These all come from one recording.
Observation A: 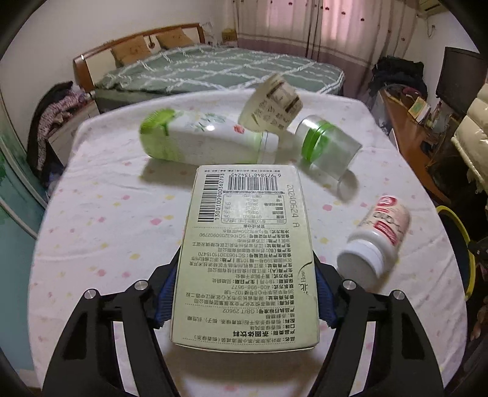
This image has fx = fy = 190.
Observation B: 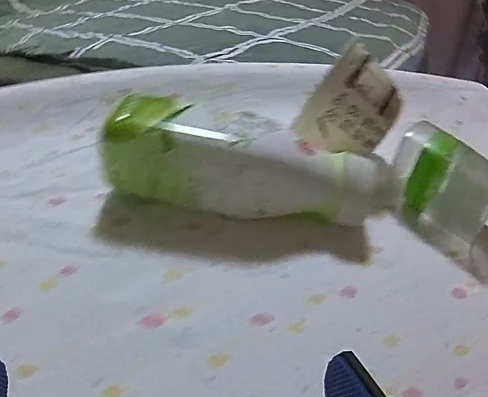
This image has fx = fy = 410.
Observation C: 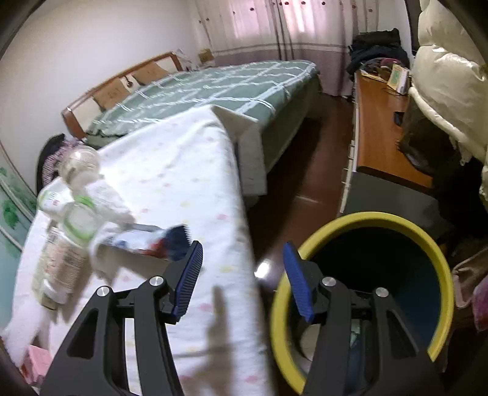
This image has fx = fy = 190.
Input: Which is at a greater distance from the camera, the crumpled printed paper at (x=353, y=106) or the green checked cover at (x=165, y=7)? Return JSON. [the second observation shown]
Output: {"value": "green checked cover"}
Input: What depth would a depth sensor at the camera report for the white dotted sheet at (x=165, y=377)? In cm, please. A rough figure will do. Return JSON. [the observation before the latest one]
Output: {"value_cm": 16}
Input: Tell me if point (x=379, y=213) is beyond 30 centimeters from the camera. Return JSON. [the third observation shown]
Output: {"value": false}
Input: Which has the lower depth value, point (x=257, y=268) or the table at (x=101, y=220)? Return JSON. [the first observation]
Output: {"value": "point (x=257, y=268)"}
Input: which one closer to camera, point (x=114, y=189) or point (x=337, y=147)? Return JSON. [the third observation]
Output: {"value": "point (x=114, y=189)"}
